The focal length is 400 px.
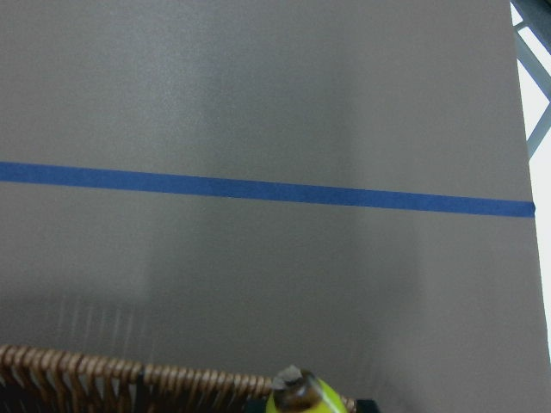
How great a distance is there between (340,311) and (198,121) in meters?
0.13

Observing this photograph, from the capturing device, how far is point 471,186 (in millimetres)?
243

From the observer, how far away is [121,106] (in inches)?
8.49

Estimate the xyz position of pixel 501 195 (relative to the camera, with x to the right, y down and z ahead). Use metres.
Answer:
(0.140, -0.006, 0.246)

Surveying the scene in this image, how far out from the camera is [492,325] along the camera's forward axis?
0.745ft

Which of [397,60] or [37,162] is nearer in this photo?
[37,162]

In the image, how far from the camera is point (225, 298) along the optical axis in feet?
0.67

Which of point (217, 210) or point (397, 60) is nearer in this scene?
point (217, 210)

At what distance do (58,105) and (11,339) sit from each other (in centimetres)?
11.9

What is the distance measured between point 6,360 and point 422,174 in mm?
222

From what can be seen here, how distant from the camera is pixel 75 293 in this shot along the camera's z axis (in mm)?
193

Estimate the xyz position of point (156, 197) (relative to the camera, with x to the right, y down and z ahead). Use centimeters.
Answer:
(-6.3, -0.4, 20.9)

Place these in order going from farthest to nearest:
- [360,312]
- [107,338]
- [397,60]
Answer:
[397,60]
[360,312]
[107,338]

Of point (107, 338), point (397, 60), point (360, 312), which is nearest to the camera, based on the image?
point (107, 338)

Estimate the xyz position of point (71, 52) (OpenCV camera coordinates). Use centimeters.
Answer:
(-11.2, -8.4, 21.7)

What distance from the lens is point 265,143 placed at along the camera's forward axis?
0.23 m

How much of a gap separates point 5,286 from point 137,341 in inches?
2.64

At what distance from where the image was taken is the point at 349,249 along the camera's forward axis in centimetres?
22.1

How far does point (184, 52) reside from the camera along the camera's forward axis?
0.23 metres

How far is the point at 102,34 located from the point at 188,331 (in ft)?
0.56

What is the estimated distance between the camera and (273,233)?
216 mm

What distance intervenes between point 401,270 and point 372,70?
123 mm

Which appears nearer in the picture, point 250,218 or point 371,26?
point 250,218
